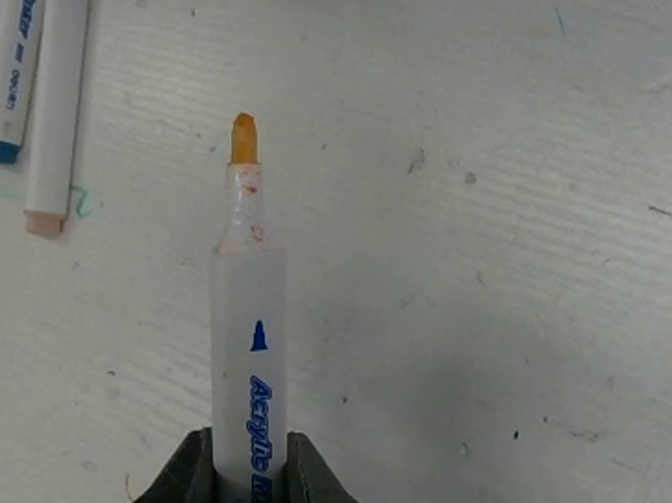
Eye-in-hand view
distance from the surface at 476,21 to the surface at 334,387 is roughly ten centimetres
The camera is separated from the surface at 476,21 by twenty centimetres.
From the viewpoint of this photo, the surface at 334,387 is twenty centimetres away.
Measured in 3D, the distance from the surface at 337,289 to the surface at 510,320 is five centimetres.
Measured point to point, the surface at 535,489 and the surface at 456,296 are five centimetres apart.
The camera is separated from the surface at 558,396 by nineteen centimetres.
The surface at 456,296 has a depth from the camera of twenty centimetres.
